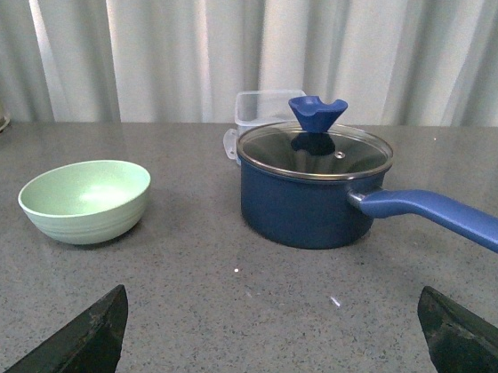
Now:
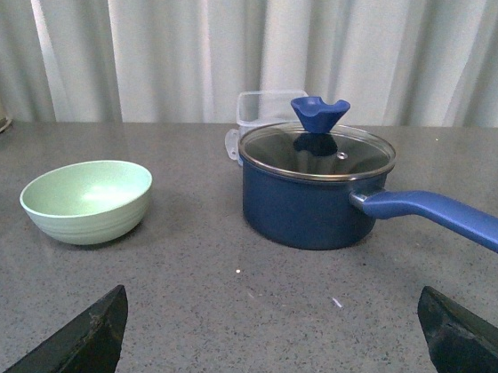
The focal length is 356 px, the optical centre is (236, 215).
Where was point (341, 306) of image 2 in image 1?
[339, 305]
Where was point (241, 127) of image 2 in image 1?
[239, 127]
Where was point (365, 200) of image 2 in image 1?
[362, 199]
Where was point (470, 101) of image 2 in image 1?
[468, 100]
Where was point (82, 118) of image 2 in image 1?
[80, 118]
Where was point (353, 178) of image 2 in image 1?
[351, 178]
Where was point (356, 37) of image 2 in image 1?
[354, 37]
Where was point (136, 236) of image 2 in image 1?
[134, 236]
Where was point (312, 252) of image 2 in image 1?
[310, 251]
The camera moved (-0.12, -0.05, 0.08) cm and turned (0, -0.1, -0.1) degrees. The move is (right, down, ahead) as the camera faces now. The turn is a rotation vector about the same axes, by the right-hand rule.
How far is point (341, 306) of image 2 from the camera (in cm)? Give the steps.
Match in image 1: (339, 305)
Lens distortion: small
Corrected for the turn = (339, 305) rotated by (0, 0.1, 0.1) degrees = (340, 305)
Shift in x = 340 - 341 = -1 px, too small to triangulate
Depth: about 30.7 cm
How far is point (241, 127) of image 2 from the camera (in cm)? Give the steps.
Match in image 1: (239, 127)
Lens distortion: small
Corrected for the turn = (239, 127) rotated by (0, 0.1, 0.1) degrees = (240, 127)
Shift in x = 240 - 241 = -1 px, too small to triangulate
Depth: about 54.9 cm
